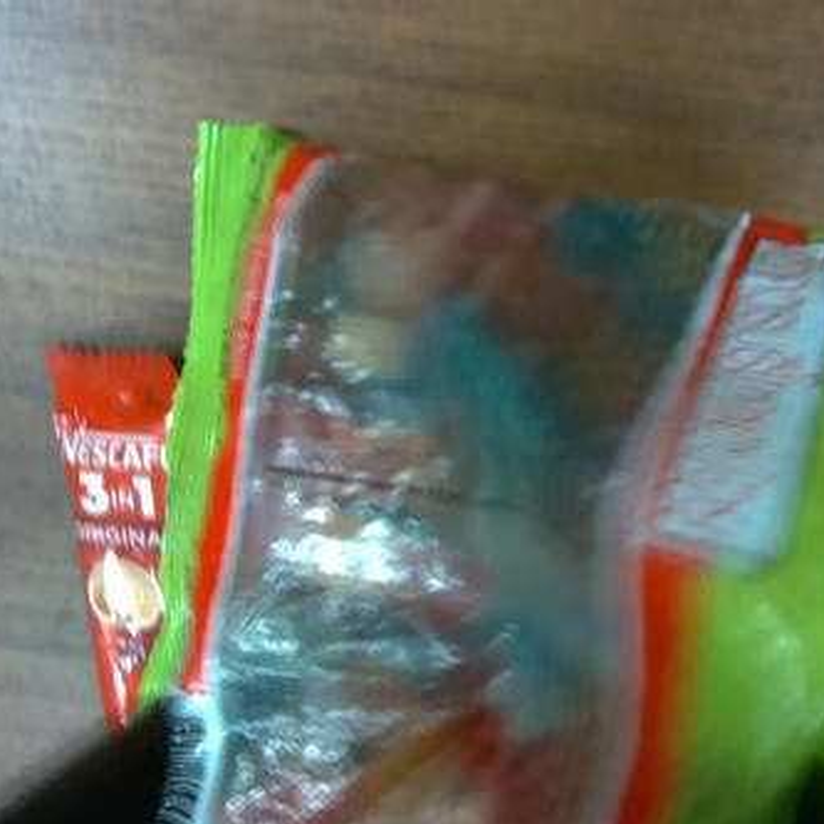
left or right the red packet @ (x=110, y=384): left
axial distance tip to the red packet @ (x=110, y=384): 77 mm
